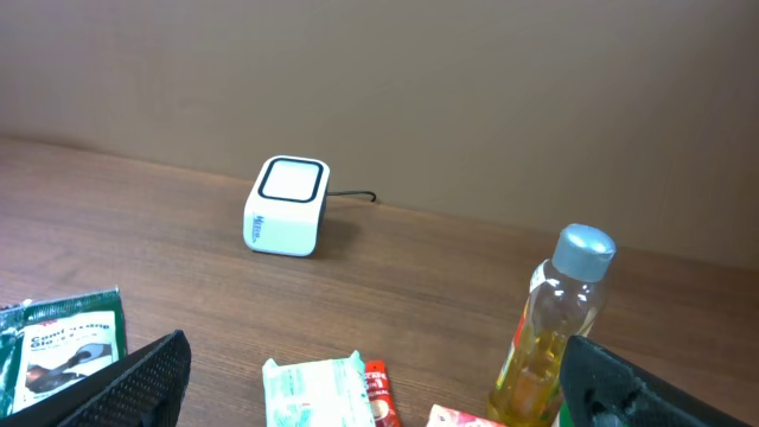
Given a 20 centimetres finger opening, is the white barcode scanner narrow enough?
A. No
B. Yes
B
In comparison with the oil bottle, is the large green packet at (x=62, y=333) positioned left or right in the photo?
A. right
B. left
B
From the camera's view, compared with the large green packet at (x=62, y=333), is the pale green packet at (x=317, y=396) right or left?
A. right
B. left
A
